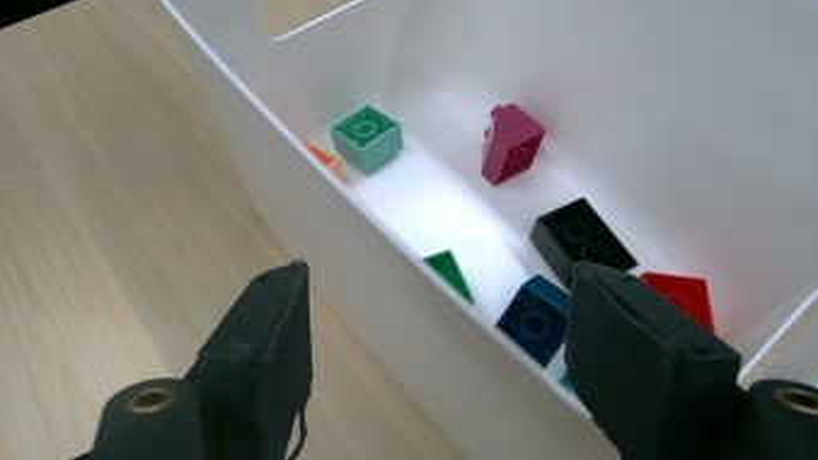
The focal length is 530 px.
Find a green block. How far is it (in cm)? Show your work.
Position in the image: (366, 134)
Endpoints: (341, 156), (393, 121)
Apparent span = √((393 − 341)² + (156 − 121)²) = 63 px
True span ≈ 3.9 cm
Distance from the camera = focal length × true span / apparent span = 530 × 3.9 / 63 = 32.8 cm
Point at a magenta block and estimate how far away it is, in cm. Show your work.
Position in the image: (514, 134)
Endpoints: (500, 181), (521, 109)
Apparent span = √((521 − 500)² + (181 − 109)²) = 75 px
True span ≈ 4.4 cm
Distance from the camera = focal length × true span / apparent span = 530 × 4.4 / 75 = 31.1 cm
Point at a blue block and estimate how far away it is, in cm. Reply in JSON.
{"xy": [536, 318], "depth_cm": 25.9}
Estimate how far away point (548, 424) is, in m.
0.135
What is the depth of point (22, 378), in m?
0.269
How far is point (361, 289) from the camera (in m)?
0.200
